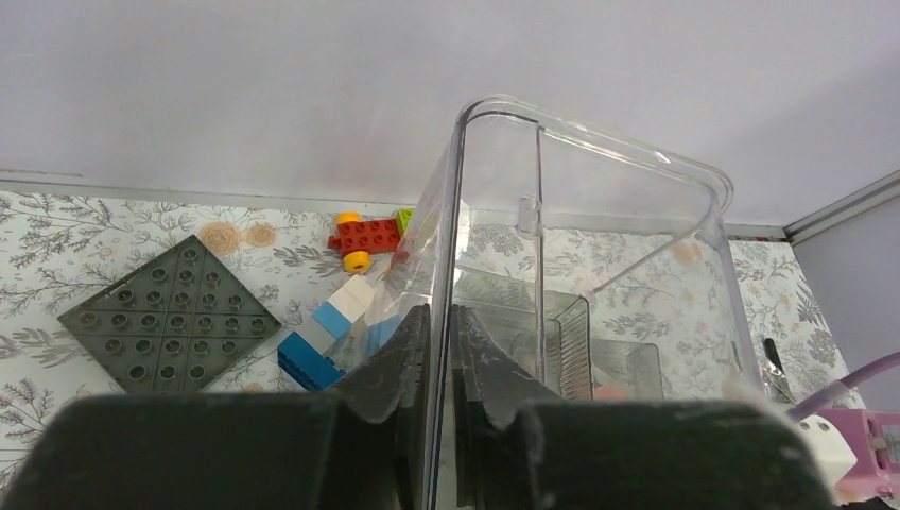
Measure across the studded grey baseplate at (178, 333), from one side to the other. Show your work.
Physical span ≈ 12.6 cm
Edge pixels: (131, 273), (214, 378)
Span in pixels = √((214 − 131)² + (378 − 273)²) = 134 px
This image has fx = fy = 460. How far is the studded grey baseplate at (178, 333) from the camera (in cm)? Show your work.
Distance from the camera = focal length × physical span / span in pixels = 460 × 12.6 / 134 = 43.3 cm
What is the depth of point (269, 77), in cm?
35.9
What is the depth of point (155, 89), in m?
0.357
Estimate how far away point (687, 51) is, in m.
0.391
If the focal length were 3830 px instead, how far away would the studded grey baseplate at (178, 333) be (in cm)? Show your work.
Distance from the camera = focal length × physical span / span in pixels = 3830 × 12.6 / 134 = 360.1 cm
